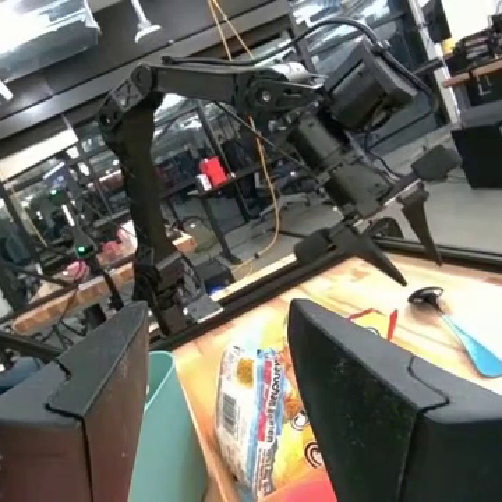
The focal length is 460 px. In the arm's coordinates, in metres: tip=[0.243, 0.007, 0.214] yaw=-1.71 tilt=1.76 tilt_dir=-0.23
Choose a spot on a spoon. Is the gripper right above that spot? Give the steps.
Spoon: pixel (488, 364)
Going straight down, the gripper lands: below the image
Offset right in the image ≈ 0.173 m
Offset up in the image ≈ 0.279 m
Image right, in the arm's axes = (cos(yaw), sin(yaw)) = (cos(-1.71), sin(-1.71)) = (-0.139, -0.990)
Image up, in the arm's axes = (-sin(yaw), cos(yaw)) = (0.990, -0.139)
Move = offset right × image right + offset up × image up = 0.173 × (-0.139, -0.990) + 0.279 × (0.990, -0.139) = (0.252, -0.210) m
Target = tip + move = (0.243, 0.007) + (0.252, -0.210) = (0.495, -0.203) m
Length of the move = √(0.252² + (-0.210)²) = 0.328 m
Lined up (within 0.02 m)? 0.328 ≥ 0.02, so no
